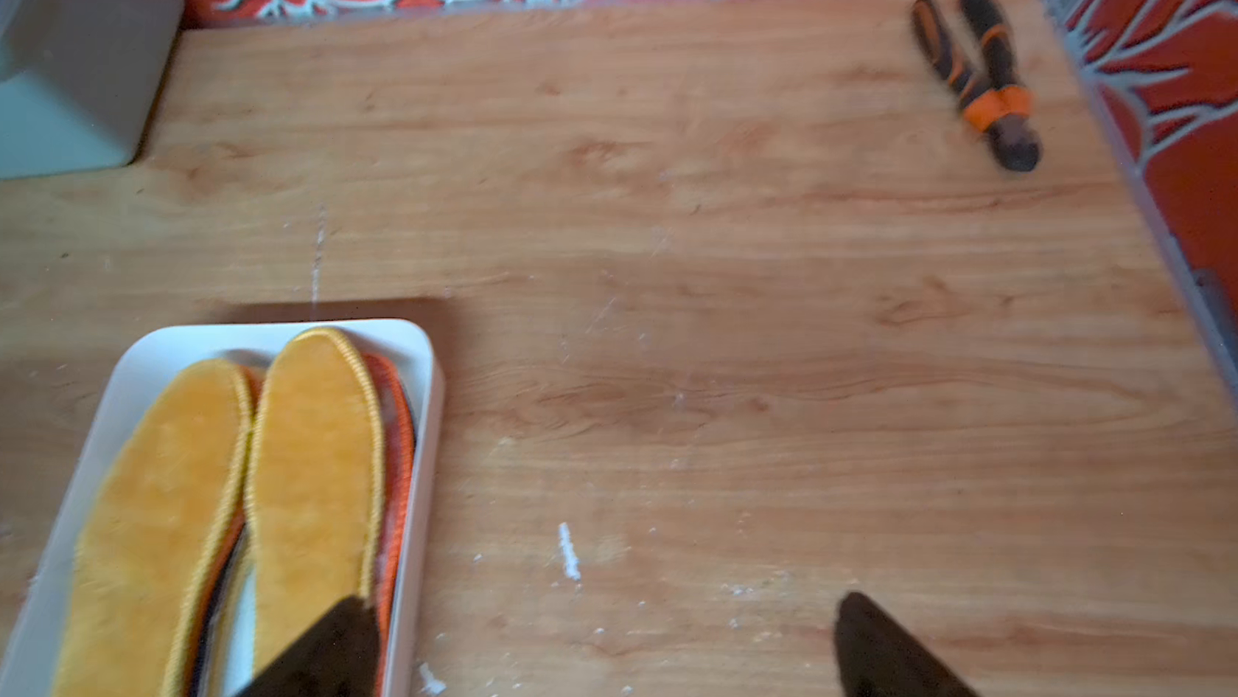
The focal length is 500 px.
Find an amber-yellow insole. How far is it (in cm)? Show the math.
Pixel: (166, 503)
Edge pixels: (75, 562), (205, 597)
Size in the image = sqrt((205 - 75)**2 + (597 - 562)**2) = 135 px
Real size ~ 7.0 cm
Distance from the camera = focal length * real size / size in the image = 500 * 7.0 / 135 = 25.9 cm
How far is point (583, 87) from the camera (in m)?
0.406
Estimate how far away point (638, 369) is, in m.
0.311
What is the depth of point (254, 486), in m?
0.267
